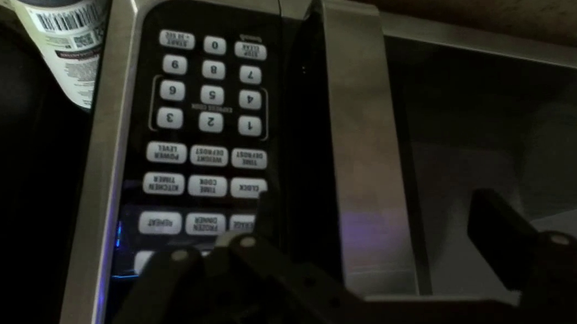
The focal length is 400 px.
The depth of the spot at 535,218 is 18.1 in.
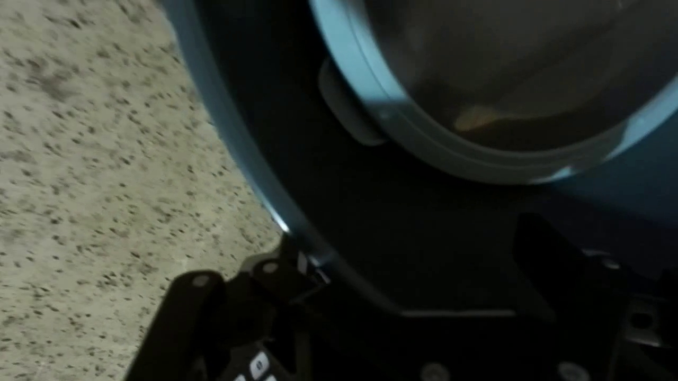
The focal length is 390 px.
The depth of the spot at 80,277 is 8.4 in.
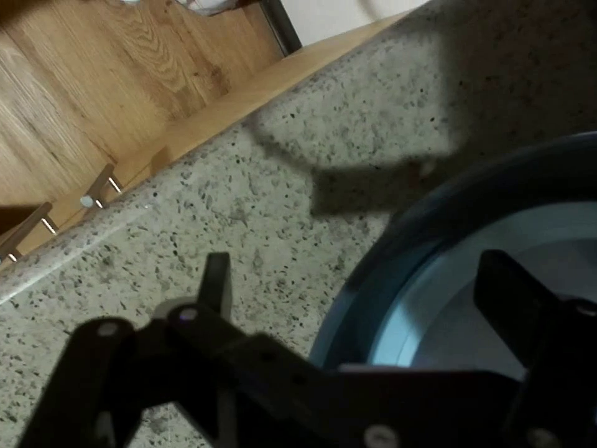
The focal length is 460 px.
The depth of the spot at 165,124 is 40.7 in.
